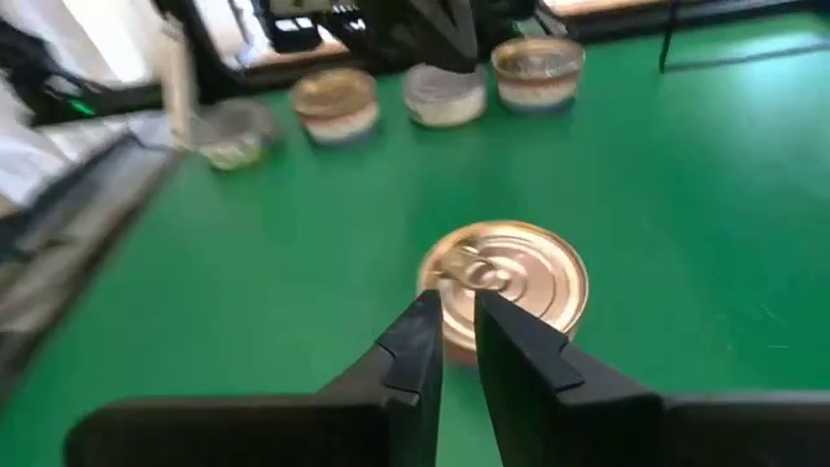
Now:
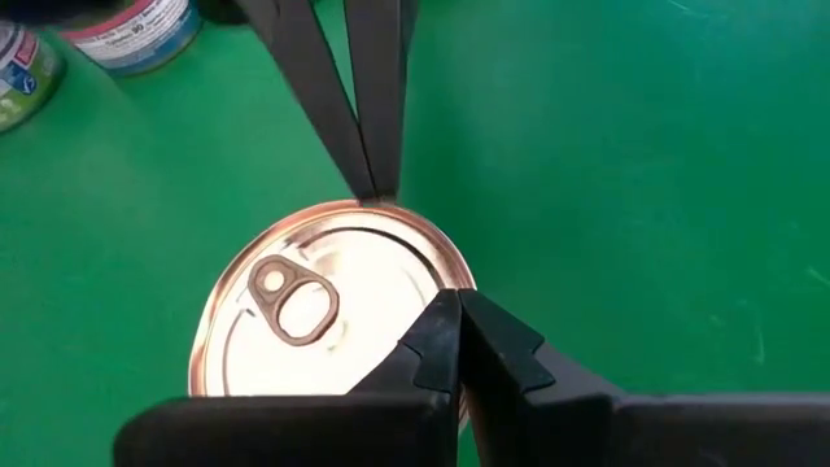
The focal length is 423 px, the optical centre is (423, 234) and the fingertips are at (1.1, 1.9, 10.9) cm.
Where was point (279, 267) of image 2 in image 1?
[458, 255]
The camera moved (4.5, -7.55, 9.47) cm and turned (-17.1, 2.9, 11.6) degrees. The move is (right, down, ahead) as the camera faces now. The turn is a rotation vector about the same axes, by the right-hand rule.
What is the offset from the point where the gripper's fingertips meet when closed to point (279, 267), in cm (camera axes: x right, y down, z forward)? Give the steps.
In image 1: (458, 255)
Lens distortion: small
Without the rotation = (458, 255) rotated by (17.1, -2.9, -11.6) degrees = (428, 122)
Parallax in x = 428 - 279 = 149 px
Pixels from centre = 428 - 423 = 5 px
Depth = (focal length * move right - pixels from centre * move ahead) / parallax = (423 * 4.5 - 5 * 9.47) / 149 = (1903.5 - 47.35) / 149 = 1856.15 / 149 = 12.5 cm
Right of the camera = (x - centre x) * depth / focal length = (279 - 423) * 12.5 / 423 = -4.3 cm
Down from the camera = (y - centre y) * depth / focal length = (267 - 234) * 12.5 / 423 = 1.0 cm
From the fingertips = (right, down, depth) - fingertips = (-4.3, 1.0, 12.5) - (1.1, 1.9, 10.9) = (-5.4, -0.9, 1.6) cm
Between the fingers? no
